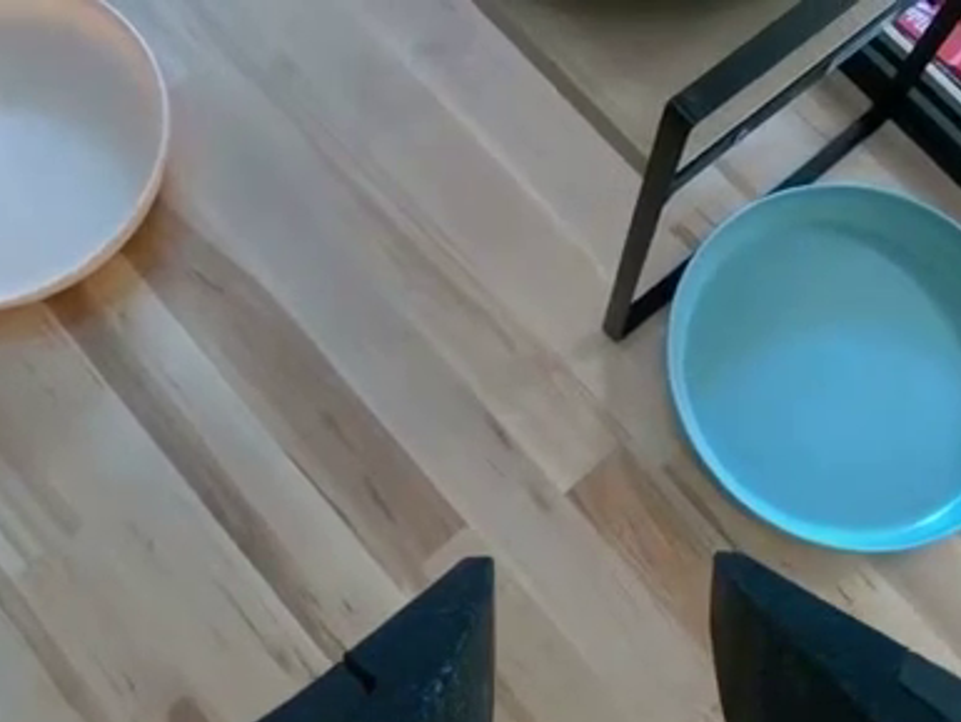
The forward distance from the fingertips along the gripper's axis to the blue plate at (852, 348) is 30.9 cm.
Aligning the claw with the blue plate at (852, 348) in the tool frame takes 15.2 cm to the right and 4.0 cm down.
